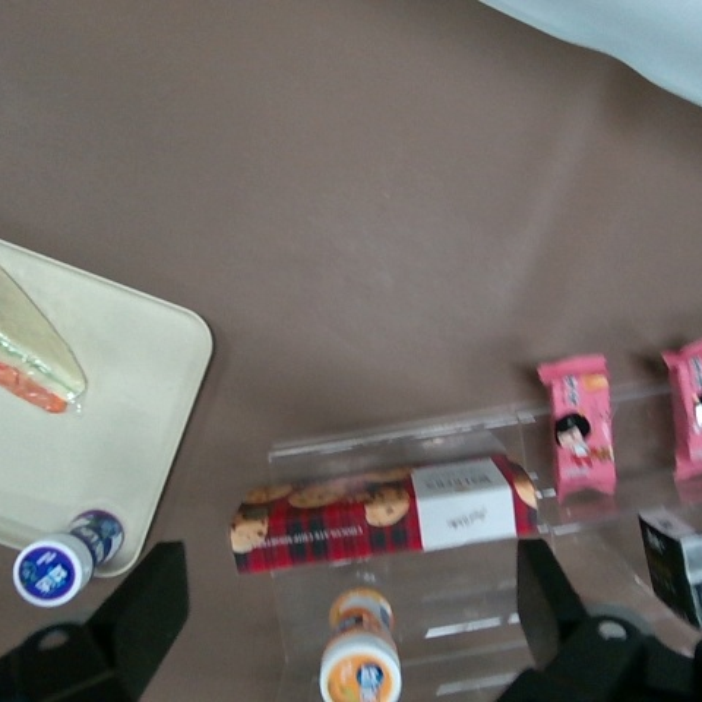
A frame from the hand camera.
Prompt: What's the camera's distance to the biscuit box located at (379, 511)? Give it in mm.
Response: around 431 mm

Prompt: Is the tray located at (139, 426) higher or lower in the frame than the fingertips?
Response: higher

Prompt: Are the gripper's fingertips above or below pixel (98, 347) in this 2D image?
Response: below

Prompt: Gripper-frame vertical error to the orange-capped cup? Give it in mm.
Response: down: 186 mm

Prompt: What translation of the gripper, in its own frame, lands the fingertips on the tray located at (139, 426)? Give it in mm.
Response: left: 231 mm, down: 65 mm, forward: 369 mm

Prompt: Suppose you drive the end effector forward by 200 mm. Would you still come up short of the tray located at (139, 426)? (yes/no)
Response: yes

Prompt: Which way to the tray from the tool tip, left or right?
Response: left

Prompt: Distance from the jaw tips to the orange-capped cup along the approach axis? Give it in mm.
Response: around 200 mm

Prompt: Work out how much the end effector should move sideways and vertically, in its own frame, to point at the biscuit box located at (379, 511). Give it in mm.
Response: left: 2 mm, down: 104 mm

